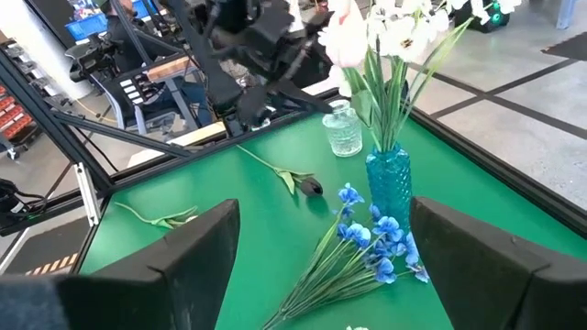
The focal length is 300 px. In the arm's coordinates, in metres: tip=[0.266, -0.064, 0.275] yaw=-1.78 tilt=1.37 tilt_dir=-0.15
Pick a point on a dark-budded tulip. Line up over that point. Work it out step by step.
Dark-budded tulip: at (310, 187)
Spot straight below the gripper: below the picture
Offset right in the picture ≈ -0.049 m
Offset up in the picture ≈ 0.335 m
Picture right, in the arm's axes = (cos(yaw), sin(yaw)) = (cos(-1.78), sin(-1.78)) = (-0.208, -0.978)
Picture up, in the arm's axes = (-sin(yaw), cos(yaw)) = (0.978, -0.208)
Move = offset right × picture right + offset up × picture up = -0.049 × (-0.208, -0.978) + 0.335 × (0.978, -0.208) = (0.338, -0.022) m
Goal = tip + move = (0.266, -0.064) + (0.338, -0.022) = (0.604, -0.086) m
Distance to move = √(0.338² + (-0.022)²) = 0.339 m
Lined up before the move (within 0.02 m)? 0.339 ≥ 0.02, so no
